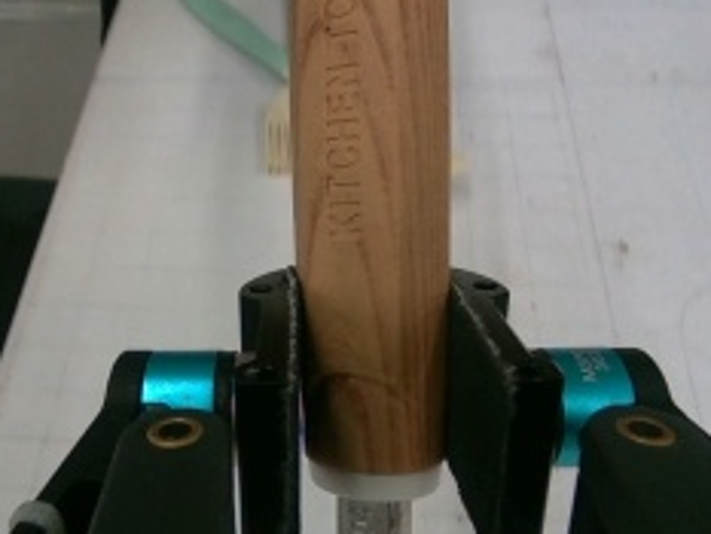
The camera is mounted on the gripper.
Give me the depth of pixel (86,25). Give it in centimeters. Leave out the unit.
135.6
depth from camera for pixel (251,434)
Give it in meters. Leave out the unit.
0.076
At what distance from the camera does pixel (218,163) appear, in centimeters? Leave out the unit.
32.0
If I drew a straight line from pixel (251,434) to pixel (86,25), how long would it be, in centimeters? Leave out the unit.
148.5
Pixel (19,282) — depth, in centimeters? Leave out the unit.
40.5
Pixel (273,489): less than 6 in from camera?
Yep.
